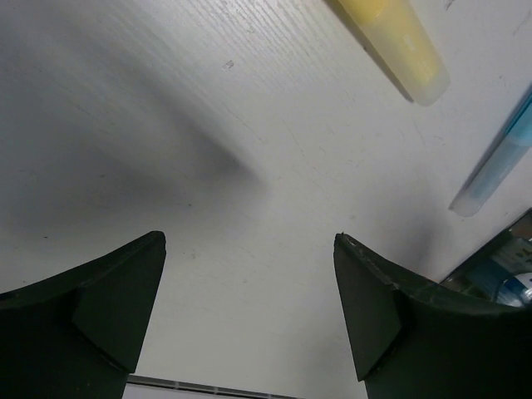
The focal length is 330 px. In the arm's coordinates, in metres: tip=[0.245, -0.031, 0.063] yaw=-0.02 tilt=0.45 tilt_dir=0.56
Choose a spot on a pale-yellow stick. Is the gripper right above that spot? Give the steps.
Pale-yellow stick: at (394, 41)
Spot straight below the gripper: (216, 180)
Offset right in the picture ≈ 0.092 m
Offset up in the picture ≈ 0.071 m
Picture right, in the arm's axes = (cos(yaw), sin(yaw)) = (cos(-0.02), sin(-0.02)) = (1.000, -0.020)
Picture up, in the arm's axes = (-sin(yaw), cos(yaw)) = (0.020, 1.000)
Move = offset right · picture right + offset up · picture up = 0.092 · (1.000, -0.020) + 0.071 · (0.020, 1.000) = (0.093, 0.069) m
New position = tip + move = (0.245, -0.031) + (0.093, 0.069) = (0.338, 0.038) m
Distance to move = √(0.093² + 0.069²) = 0.116 m
Lined up (within 0.02 m)? 0.116 ≥ 0.02, so no
